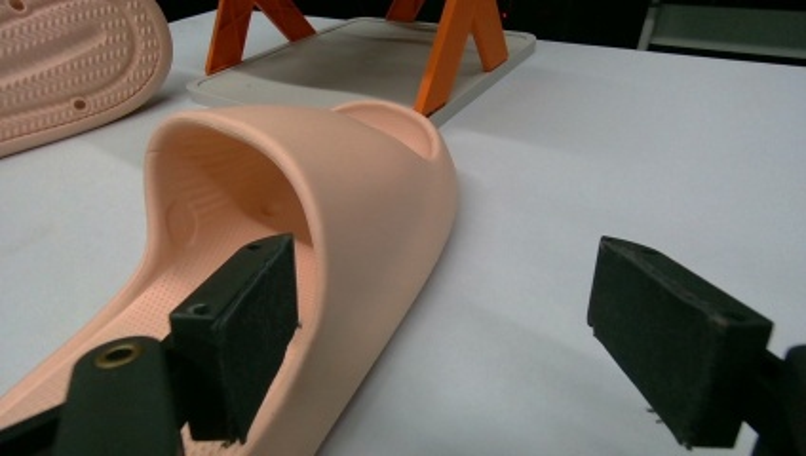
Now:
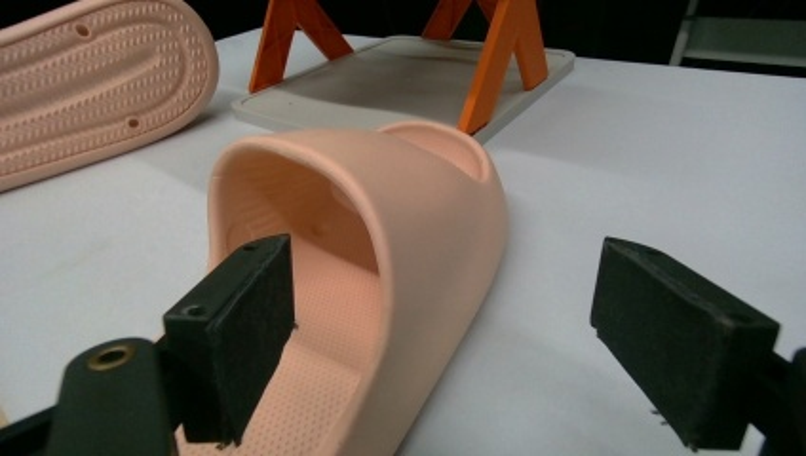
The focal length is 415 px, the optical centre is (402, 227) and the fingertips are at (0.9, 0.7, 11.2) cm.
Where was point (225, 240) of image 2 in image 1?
[164, 220]
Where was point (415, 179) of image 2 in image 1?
[355, 155]
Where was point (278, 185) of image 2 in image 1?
[221, 163]
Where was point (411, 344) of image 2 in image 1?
[349, 318]
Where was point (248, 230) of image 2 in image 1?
[190, 210]
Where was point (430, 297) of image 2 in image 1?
[370, 271]
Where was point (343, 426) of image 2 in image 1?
[277, 397]
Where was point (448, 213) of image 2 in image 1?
[390, 189]
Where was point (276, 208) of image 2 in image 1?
[221, 187]
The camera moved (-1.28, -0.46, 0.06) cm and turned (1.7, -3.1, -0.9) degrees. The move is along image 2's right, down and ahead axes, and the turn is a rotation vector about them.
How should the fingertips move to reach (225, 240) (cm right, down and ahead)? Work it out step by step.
Match in image 1: (164, 220)
Lens distortion: small
With the camera's turn undone = (164, 220) rotated by (-1.7, 3.1, 0.9) degrees = (193, 229)
Parallax in x = 193 - 225 = -32 px
Pixels from centre = 193 - 402 = -209 px
Depth = (focal length * move right - pixels from centre * move ahead) / parallax = (415 * (-1.28) - (-209) * 0.06) / (-32) = (-531.2 - (-12.54)) / (-32) = -518.66 / (-32) = 16.2 cm
Right of the camera = (x - centre x) * depth / focal length = (225 - 402) * 16.2 / 415 = -6.9 cm
Down from the camera = (y - centre y) * depth / focal length = (240 - 227) * 16.2 / 415 = 0.5 cm
From the fingertips = (right, down, depth) - fingertips = (-6.9, 0.5, 16.2) - (0.9, 0.7, 11.2) = (-7.8, -0.2, 5.0) cm
If I closed now, would that point be between the fingertips? no
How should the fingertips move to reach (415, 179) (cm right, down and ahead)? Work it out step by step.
Match in image 1: (355, 155)
Lens distortion: small
With the camera's turn undone = (355, 155) rotated by (-1.7, 3.1, 0.9) degrees = (379, 167)
Parallax in x = 379 - 415 = -36 px
Pixels from centre = 379 - 402 = -23 px
Depth = (focal length * move right - pixels from centre * move ahead) / parallax = (415 * (-1.28) - (-23) * 0.06) / (-36) = (-531.2 - (-1.38)) / (-36) = -529.82 / (-36) = 14.7 cm
Right of the camera = (x - centre x) * depth / focal length = (415 - 402) * 14.7 / 415 = 0.5 cm
Down from the camera = (y - centre y) * depth / focal length = (179 - 227) * 14.7 / 415 = -1.7 cm
From the fingertips = (right, down, depth) - fingertips = (0.5, -1.7, 14.7) - (0.9, 0.7, 11.2) = (-0.4, -2.4, 3.5) cm
If I closed now, would that point be between the fingertips? no
